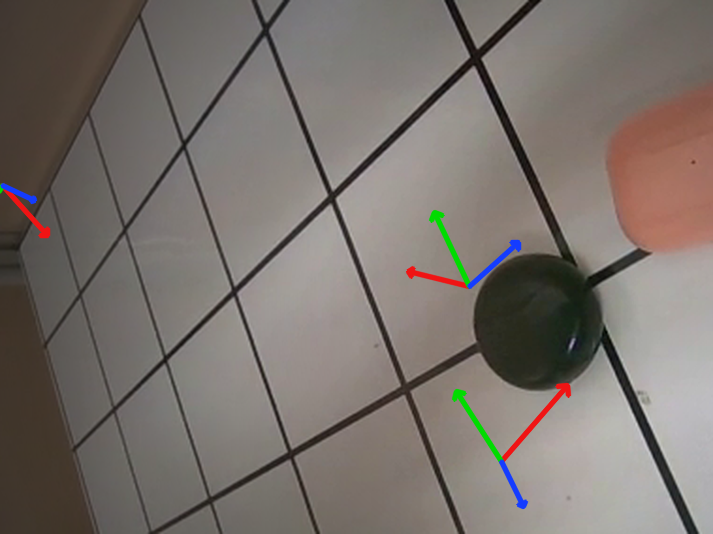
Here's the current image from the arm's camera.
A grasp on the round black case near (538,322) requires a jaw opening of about 1.8 inches.
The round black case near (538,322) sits 10.2 inches from the camera.
